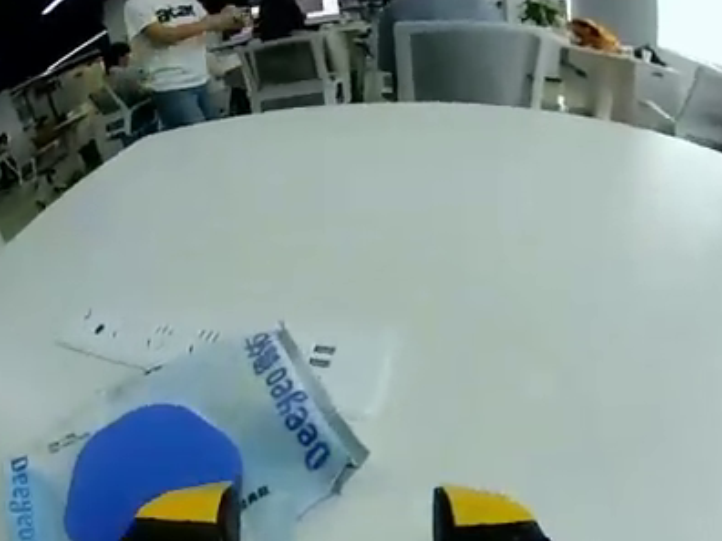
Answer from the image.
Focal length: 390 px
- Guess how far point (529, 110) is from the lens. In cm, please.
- Roughly 60.5 centimeters.
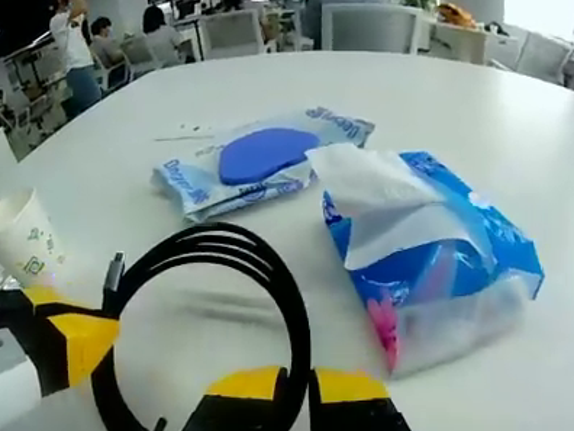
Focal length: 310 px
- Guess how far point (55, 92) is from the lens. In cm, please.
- Roughly 315.1 centimeters.
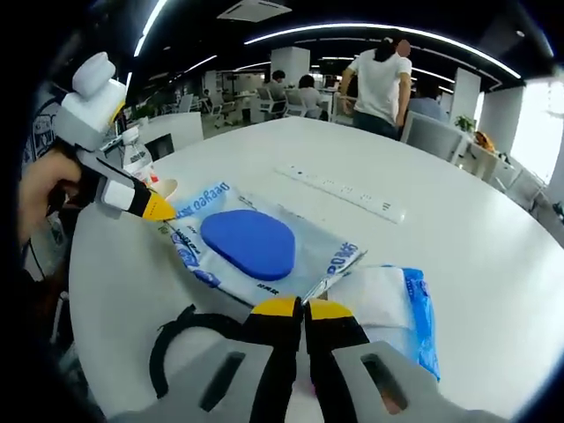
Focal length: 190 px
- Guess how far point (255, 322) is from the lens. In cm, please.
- Roughly 7.8 centimeters.
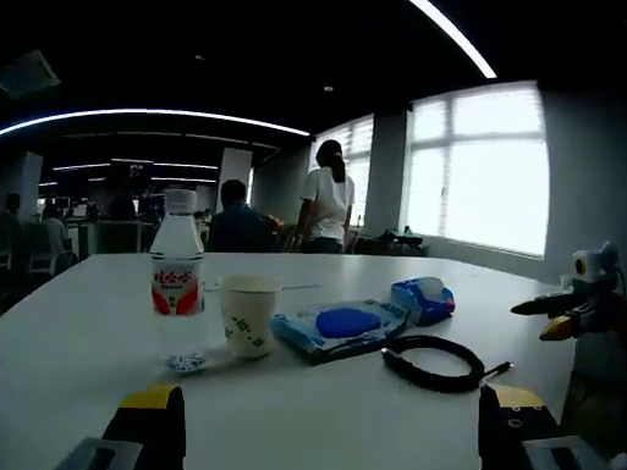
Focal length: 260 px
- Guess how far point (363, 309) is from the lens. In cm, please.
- Roughly 42.5 centimeters.
